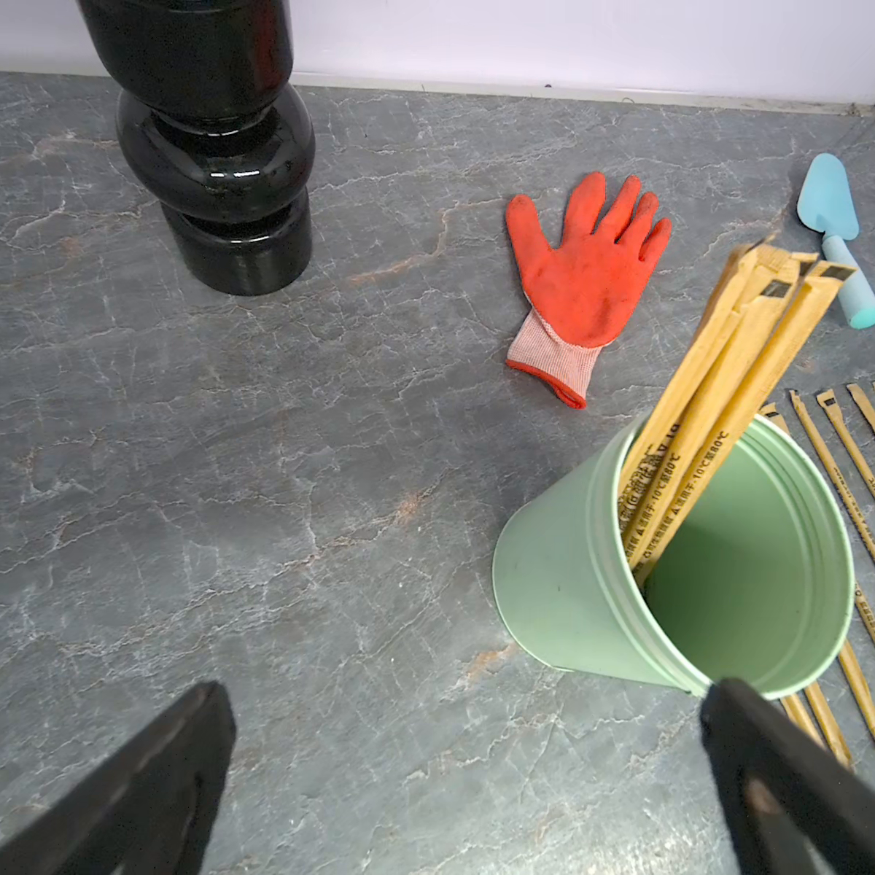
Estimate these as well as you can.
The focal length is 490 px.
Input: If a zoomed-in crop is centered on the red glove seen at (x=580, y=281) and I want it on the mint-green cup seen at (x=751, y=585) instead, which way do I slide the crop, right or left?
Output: Right
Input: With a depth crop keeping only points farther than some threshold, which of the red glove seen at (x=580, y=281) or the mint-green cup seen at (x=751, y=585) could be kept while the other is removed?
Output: The red glove
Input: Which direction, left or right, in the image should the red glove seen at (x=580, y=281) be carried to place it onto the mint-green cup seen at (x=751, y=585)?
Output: Right
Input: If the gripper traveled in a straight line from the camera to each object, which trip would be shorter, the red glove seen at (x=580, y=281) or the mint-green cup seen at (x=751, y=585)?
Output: The mint-green cup
